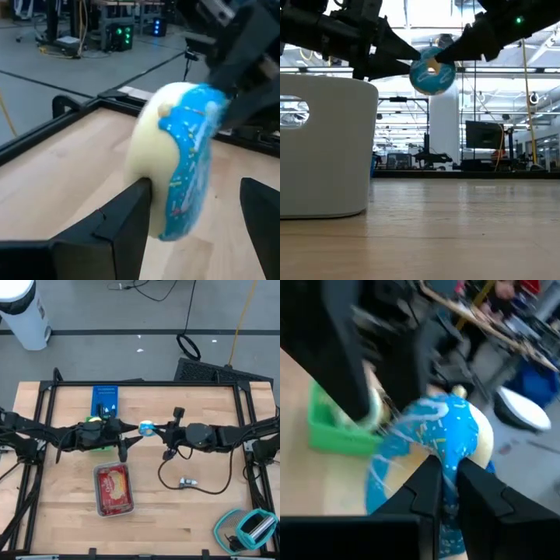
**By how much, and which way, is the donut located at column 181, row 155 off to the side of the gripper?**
Left by 0.6 cm.

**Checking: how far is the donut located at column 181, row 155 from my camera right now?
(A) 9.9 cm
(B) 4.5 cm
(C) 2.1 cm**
(A) 9.9 cm

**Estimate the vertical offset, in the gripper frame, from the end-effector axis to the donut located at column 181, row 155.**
Up by 1.7 cm.

